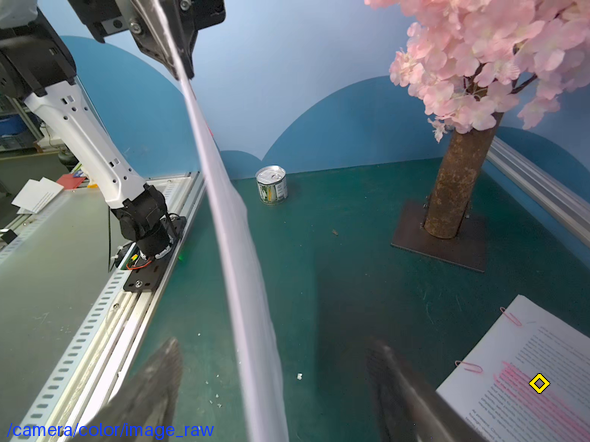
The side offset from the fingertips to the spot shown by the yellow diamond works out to 33 centimetres to the right.
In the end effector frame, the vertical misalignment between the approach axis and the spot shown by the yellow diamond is 23 centimetres down.
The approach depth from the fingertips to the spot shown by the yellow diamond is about 13 centimetres.
